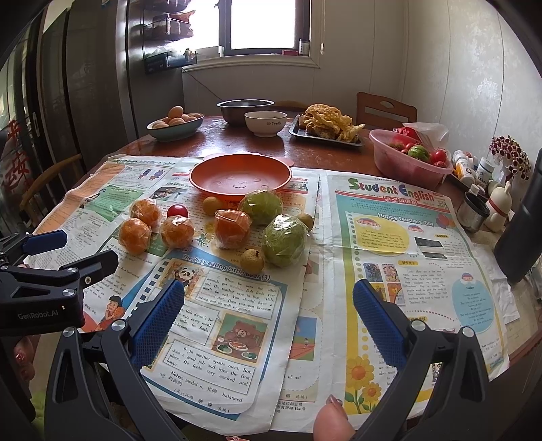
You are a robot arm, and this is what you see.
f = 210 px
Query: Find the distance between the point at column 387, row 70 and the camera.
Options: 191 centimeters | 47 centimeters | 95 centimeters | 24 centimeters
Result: 95 centimeters
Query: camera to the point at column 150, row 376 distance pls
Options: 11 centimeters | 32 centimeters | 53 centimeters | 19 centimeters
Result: 11 centimeters
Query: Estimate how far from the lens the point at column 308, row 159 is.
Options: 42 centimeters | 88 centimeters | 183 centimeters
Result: 42 centimeters
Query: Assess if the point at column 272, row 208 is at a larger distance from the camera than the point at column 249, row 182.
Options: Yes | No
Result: No
